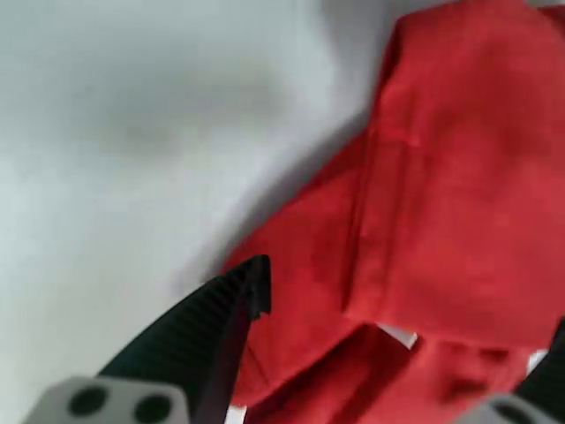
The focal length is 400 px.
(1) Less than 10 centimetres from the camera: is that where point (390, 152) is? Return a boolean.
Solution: False
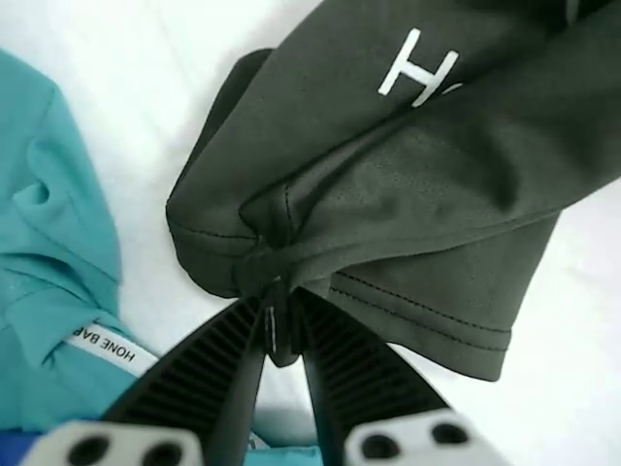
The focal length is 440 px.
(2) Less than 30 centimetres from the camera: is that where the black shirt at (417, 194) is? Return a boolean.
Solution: True
